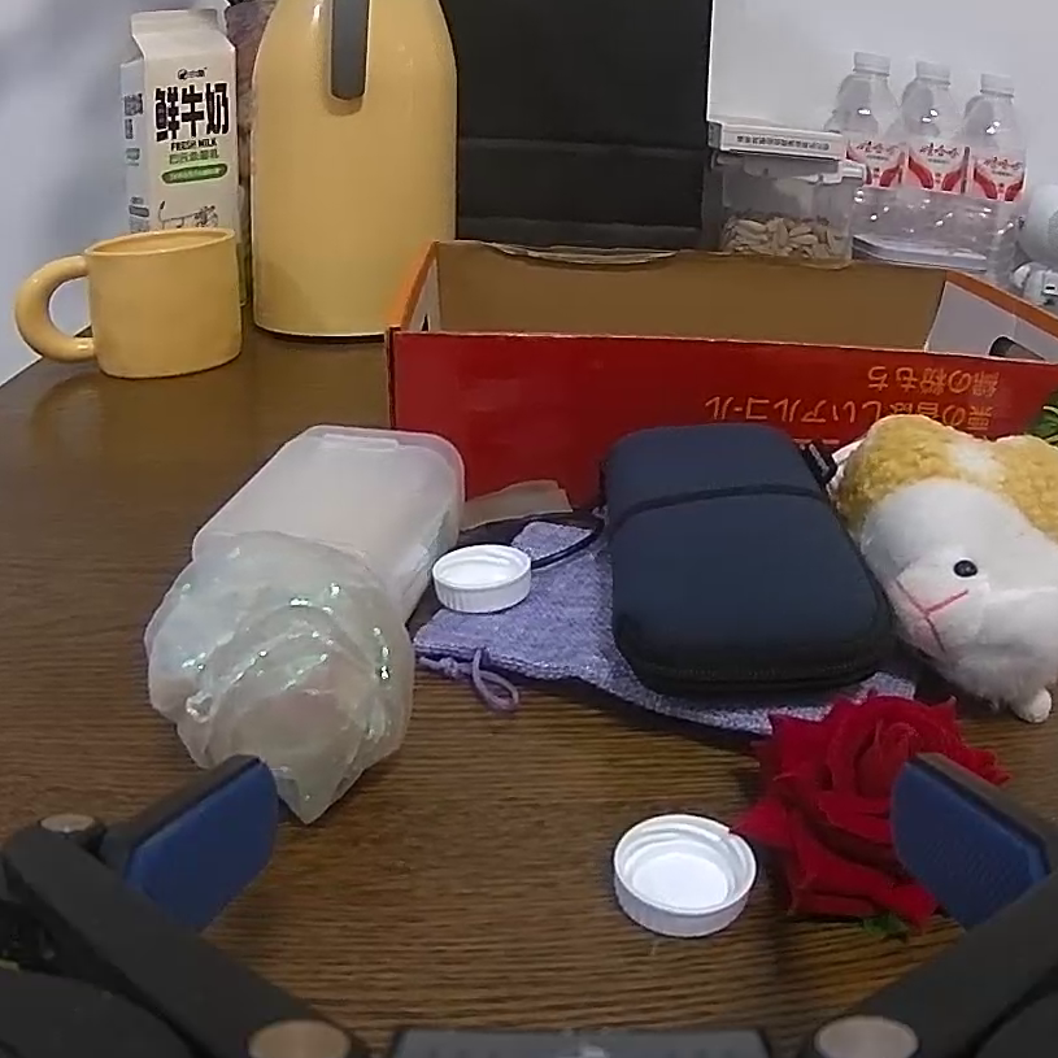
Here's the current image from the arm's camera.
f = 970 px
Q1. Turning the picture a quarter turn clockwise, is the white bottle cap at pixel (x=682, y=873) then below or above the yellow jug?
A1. below

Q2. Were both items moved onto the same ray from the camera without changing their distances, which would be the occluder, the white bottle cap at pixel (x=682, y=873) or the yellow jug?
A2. the white bottle cap

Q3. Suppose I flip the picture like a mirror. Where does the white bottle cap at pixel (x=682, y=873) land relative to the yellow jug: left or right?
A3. left

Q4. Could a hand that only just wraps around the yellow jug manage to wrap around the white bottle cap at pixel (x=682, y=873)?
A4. yes

